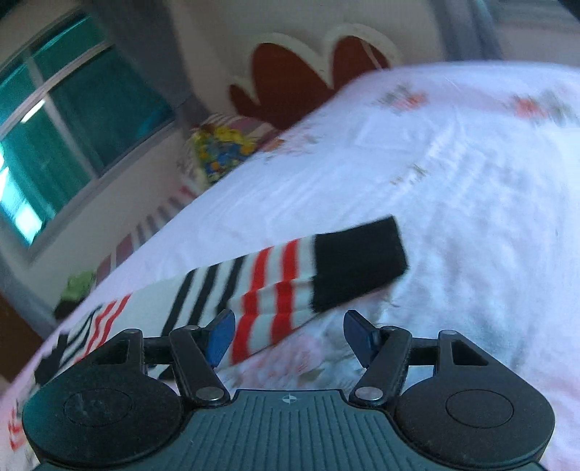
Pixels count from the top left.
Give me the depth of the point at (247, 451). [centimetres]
Estimated at 4.1 cm.
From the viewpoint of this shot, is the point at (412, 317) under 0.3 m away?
Yes.
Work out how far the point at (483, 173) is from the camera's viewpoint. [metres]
0.240 m, roughly.
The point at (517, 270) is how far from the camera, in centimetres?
Looks like 15.4 cm.
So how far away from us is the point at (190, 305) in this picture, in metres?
That's 0.301 m.
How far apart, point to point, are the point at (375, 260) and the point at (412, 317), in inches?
The distance is about 2.5 in.
